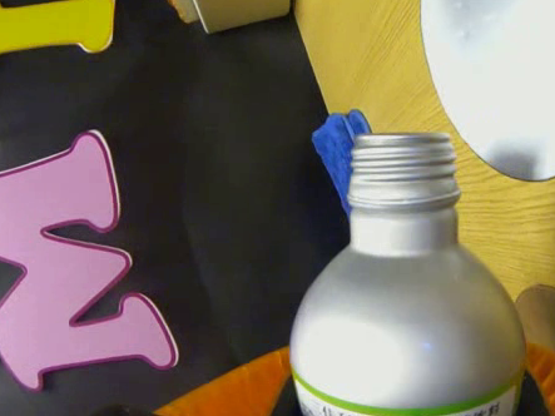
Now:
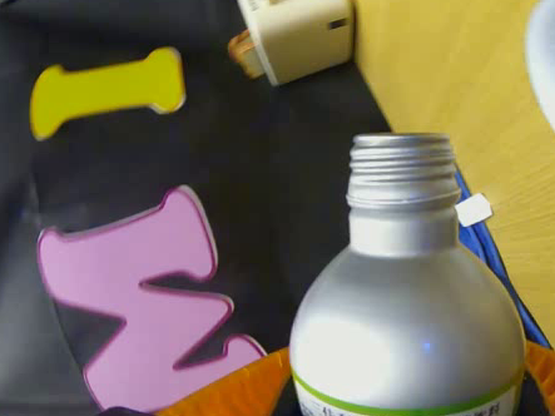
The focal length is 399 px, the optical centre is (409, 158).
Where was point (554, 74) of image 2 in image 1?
[453, 37]
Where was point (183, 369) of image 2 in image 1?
[79, 325]
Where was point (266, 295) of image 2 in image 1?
[165, 252]
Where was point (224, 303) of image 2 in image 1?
[123, 258]
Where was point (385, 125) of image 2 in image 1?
[317, 87]
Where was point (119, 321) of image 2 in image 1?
[20, 269]
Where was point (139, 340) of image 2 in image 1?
[38, 291]
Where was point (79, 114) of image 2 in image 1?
[8, 50]
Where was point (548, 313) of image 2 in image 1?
hidden
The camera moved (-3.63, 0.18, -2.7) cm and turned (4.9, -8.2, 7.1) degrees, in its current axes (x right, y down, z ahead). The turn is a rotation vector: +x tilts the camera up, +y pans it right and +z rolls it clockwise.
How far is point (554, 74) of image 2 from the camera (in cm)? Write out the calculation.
Match in image 1: (453, 37)
Lens distortion: too large to triangulate
Depth ~ 17.1 cm
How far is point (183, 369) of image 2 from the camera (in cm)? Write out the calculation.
Match in image 1: (79, 325)
Lens distortion: too large to triangulate
Depth ~ 38.0 cm
